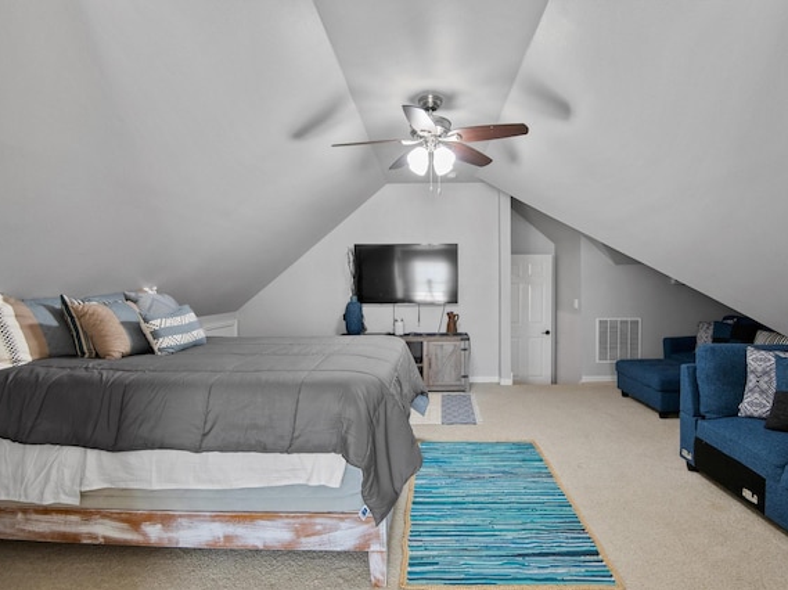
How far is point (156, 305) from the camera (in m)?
3.19
